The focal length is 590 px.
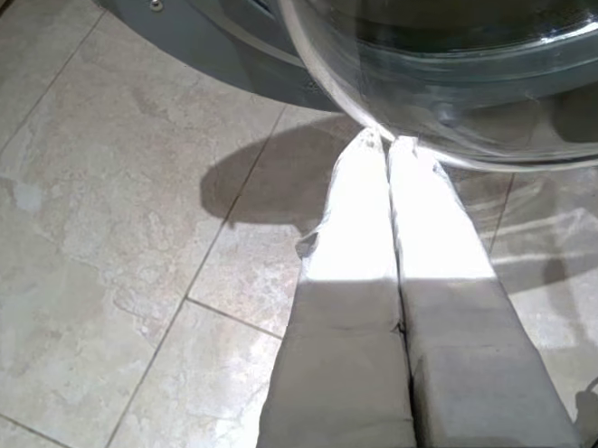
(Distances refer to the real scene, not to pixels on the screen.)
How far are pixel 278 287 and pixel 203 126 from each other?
0.285 m

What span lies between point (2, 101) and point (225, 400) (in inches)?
23.75

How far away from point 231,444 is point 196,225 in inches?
11.70

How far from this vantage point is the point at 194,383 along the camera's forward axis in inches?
30.16

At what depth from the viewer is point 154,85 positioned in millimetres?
941

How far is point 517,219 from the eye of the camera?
81.0 cm

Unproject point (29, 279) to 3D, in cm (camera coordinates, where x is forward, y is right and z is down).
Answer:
(84.0, -37.4, 7.6)

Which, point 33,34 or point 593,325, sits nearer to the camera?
point 593,325

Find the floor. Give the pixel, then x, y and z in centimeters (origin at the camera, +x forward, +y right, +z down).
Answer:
(23, 225), at (87.1, -39.7, 0.1)

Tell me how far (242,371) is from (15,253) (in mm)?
372

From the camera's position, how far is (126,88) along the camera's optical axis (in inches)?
37.16

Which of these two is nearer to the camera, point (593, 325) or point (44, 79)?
point (593, 325)

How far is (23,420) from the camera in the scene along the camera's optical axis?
77.1 cm

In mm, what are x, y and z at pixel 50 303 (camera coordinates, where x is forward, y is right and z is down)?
(824, -339, 107)

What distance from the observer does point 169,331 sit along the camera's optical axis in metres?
0.793

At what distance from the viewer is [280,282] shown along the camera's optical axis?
2.637ft

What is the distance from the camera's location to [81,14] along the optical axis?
3.313ft
